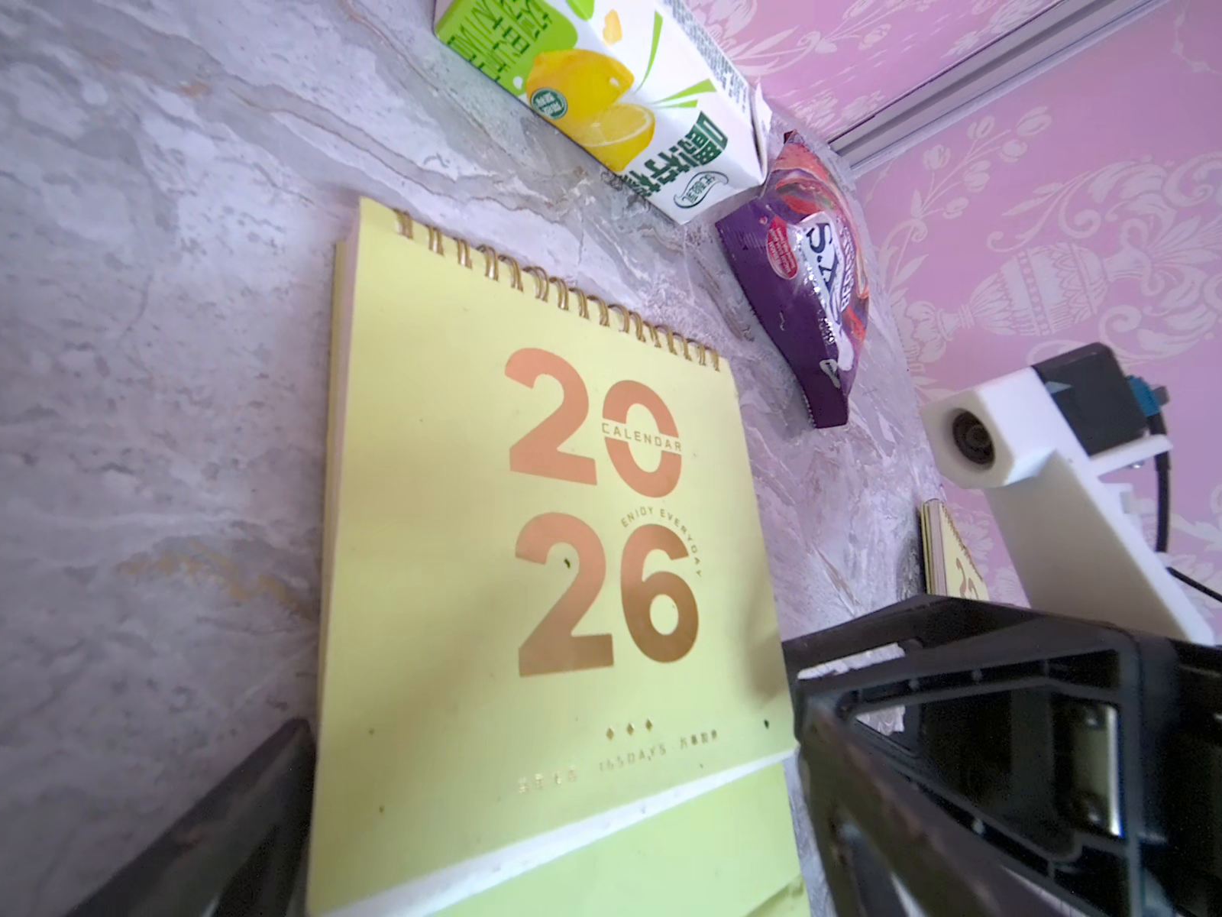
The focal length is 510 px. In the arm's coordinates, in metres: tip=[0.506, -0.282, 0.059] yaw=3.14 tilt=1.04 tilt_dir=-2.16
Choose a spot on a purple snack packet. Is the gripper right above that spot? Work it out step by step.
Purple snack packet: at (790, 243)
Spot straight below the gripper: (500, 729)
Gap right in the picture ~ 0.162 m
Gap up in the picture ~ 0.196 m
Picture right, in the arm's axes = (cos(yaw), sin(yaw)) = (cos(3.14), sin(3.14)) = (-1.000, 0.002)
Picture up, in the arm's axes = (-sin(yaw), cos(yaw)) = (-0.002, -1.000)
Move = gap right * picture right + gap up * picture up = 0.162 * (-1.000, 0.002) + 0.196 * (-0.002, -1.000) = (-0.162, -0.196) m
Goal = tip + move = (0.506, -0.282) + (-0.162, -0.196) = (0.344, -0.478) m
Length of the move = sqrt((-0.162)**2 + (-0.196)**2) = 0.254 m
Lined up (within 0.02 m)? 0.254 >= 0.02, so no
